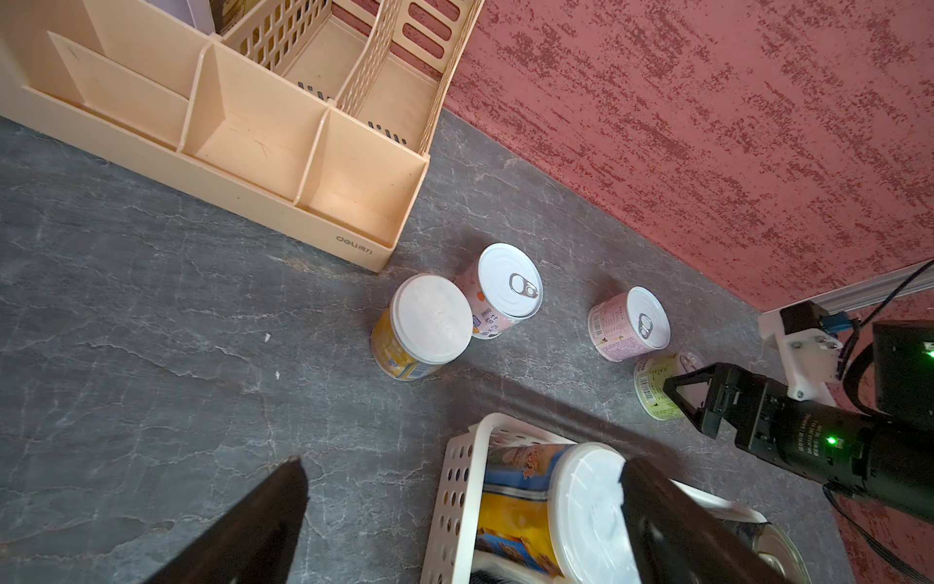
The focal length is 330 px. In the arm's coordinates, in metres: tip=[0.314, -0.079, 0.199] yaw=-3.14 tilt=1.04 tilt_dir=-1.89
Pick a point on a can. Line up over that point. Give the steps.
Can: pixel (501, 282)
Spot straight below the gripper: (342, 477)
Gap right in the image ≈ 0.109 m
Gap up in the image ≈ 0.152 m
Image right, in the arm's axes = (cos(yaw), sin(yaw)) = (cos(-3.14), sin(-3.14)) = (-1.000, -0.002)
Image up, in the arm's axes = (-sin(yaw), cos(yaw)) = (0.002, -1.000)
Move = gap right · image right + gap up · image up = 0.109 · (-1.000, -0.002) + 0.152 · (0.002, -1.000) = (-0.109, -0.152) m
Goal = tip + move = (0.314, -0.079) + (-0.109, -0.152) = (0.205, -0.231) m
Length of the move = √((-0.109)² + (-0.152)²) = 0.187 m
Already lined up (within 0.02 m)? 0.187 ≥ 0.02, so no
